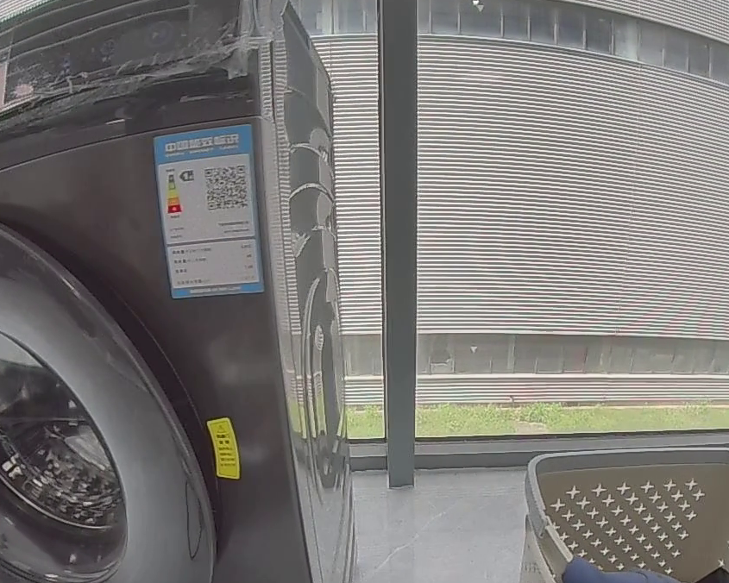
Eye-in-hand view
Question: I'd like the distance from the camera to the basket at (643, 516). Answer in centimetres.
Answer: 52.9 centimetres

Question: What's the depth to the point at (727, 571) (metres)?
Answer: 0.458 metres

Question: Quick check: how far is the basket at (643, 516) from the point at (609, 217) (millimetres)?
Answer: 767 millimetres

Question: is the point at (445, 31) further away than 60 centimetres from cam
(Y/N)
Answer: Y

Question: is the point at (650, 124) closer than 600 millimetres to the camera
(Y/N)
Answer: N

